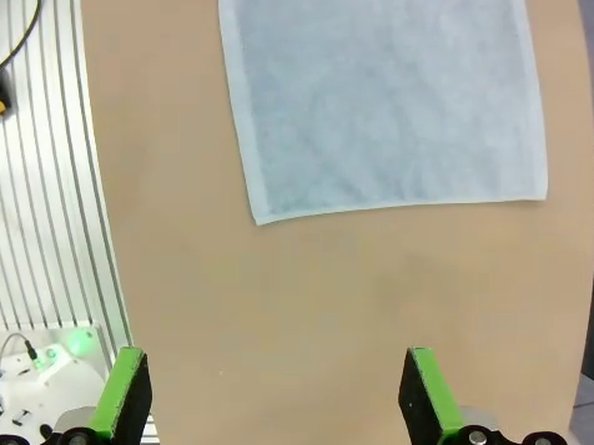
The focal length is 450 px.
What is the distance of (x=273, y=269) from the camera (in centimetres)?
50.0

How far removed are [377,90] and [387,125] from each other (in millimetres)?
39

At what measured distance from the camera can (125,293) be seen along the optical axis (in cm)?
50.6

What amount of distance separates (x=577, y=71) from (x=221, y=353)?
0.555 m

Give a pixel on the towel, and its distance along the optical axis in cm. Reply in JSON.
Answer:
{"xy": [386, 72], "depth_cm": 46.0}

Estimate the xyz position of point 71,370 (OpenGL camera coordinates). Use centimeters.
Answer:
(-35.6, -23.5, -62.9)

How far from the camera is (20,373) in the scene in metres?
0.609

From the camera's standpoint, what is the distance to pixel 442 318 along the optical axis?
1.676 feet

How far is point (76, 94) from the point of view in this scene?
1.963ft

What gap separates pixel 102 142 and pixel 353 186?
0.935 feet

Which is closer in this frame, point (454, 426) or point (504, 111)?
point (454, 426)

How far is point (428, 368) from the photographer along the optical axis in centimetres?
11.7

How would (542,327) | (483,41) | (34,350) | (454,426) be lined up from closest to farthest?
(454,426) → (483,41) → (542,327) → (34,350)

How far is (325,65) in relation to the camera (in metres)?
0.459

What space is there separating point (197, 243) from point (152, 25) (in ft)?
0.827

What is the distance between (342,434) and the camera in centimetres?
54.0

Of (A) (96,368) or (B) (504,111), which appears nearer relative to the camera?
(B) (504,111)

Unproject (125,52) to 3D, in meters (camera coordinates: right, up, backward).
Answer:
(-0.188, 0.192, -0.456)
